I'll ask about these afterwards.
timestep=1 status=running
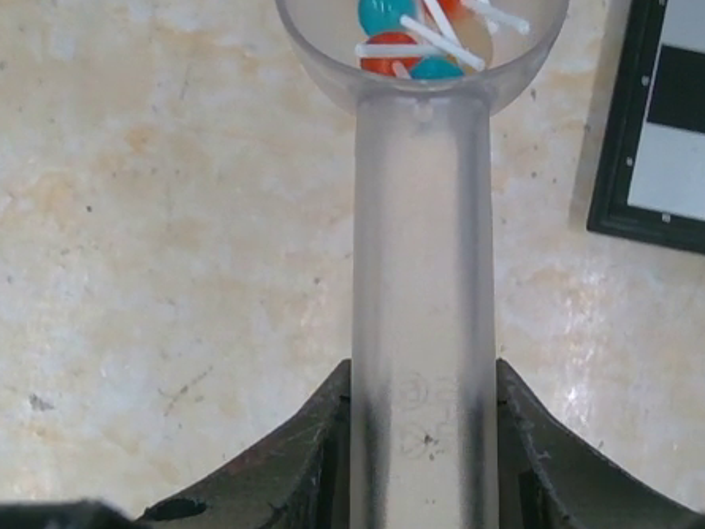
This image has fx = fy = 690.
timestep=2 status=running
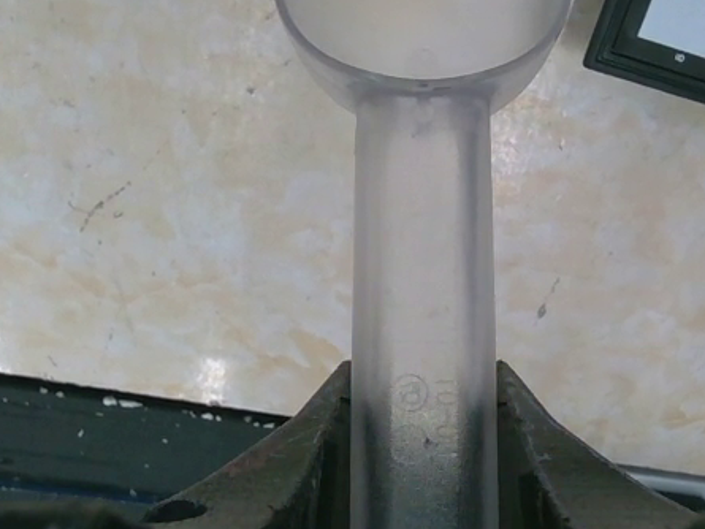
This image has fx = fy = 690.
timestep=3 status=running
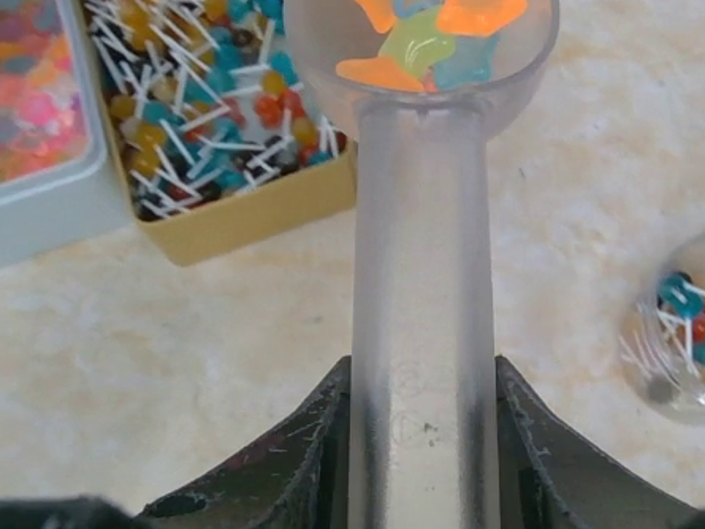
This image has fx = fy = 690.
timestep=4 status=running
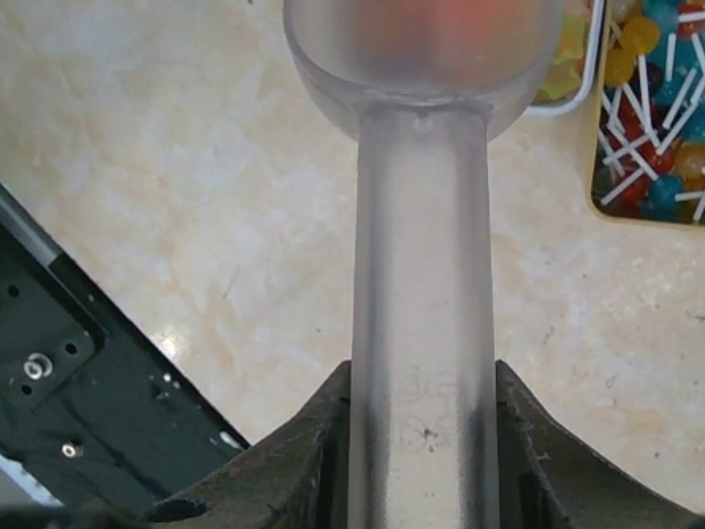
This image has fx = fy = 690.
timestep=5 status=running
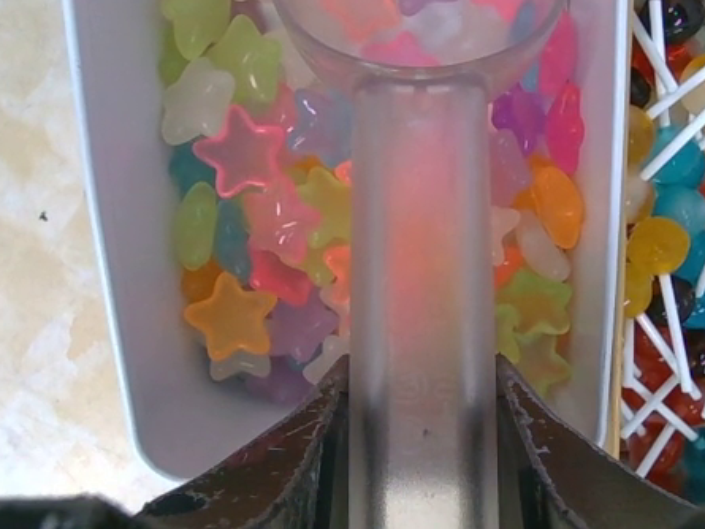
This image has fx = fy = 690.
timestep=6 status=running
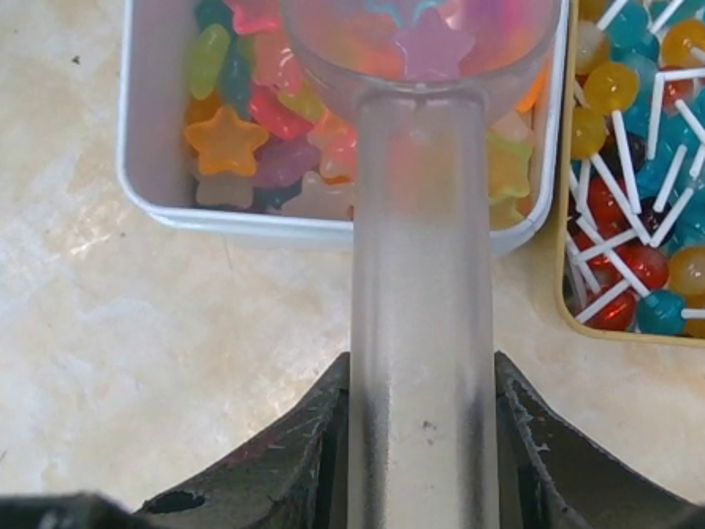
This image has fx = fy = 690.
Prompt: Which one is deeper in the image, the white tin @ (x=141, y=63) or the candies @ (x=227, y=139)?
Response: The candies

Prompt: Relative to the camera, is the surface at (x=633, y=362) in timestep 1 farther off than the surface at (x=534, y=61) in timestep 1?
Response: Yes

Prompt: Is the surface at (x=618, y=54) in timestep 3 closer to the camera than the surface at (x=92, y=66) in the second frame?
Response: No

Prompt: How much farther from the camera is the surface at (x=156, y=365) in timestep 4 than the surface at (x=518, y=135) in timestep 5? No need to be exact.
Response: 0.22 metres

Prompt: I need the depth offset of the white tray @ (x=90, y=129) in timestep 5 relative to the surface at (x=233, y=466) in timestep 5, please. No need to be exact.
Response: Approx. 0.05 metres

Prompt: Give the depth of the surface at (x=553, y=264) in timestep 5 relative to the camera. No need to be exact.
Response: Approx. 0.17 metres

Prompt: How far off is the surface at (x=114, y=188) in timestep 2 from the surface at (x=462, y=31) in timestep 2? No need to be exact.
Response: Approx. 0.21 metres

